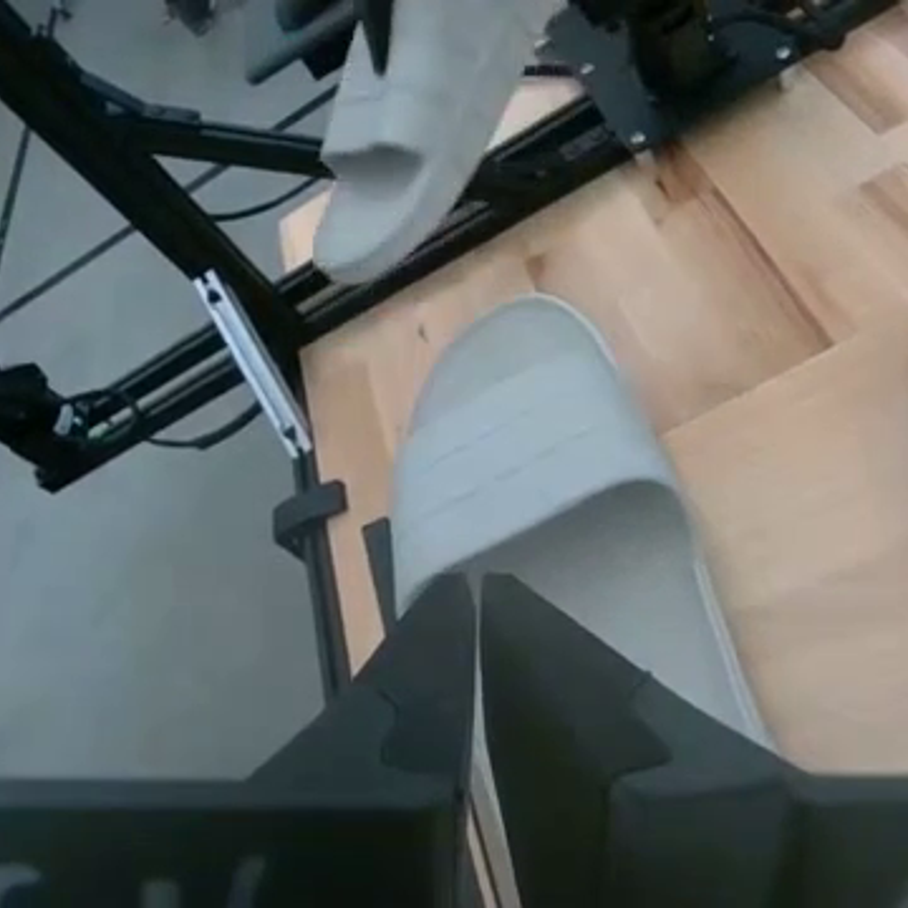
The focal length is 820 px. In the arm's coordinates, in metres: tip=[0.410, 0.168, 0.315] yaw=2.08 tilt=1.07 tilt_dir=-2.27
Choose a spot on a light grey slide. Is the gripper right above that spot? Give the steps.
Light grey slide: pixel (533, 490)
Spot straight below the gripper: (858, 884)
Error right in the picture ≈ -0.037 m
Error up in the picture ≈ 0.091 m
Picture right, in the arm's axes = (cos(yaw), sin(yaw)) = (cos(2.08), sin(2.08)) = (-0.487, 0.873)
Picture up, in the arm's axes = (-sin(yaw), cos(yaw)) = (-0.873, -0.487)
Move = error right · picture right + error up · picture up = -0.037 · (-0.487, 0.873) + 0.091 · (-0.873, -0.487) = (-0.061, -0.077) m
Goal = tip + move = (0.410, 0.168) + (-0.061, -0.077) = (0.349, 0.091) m
Distance to move = √((-0.061)² + (-0.077)²) = 0.098 m
Lined up (within 0.02 m)? 0.098 ≥ 0.02, so no
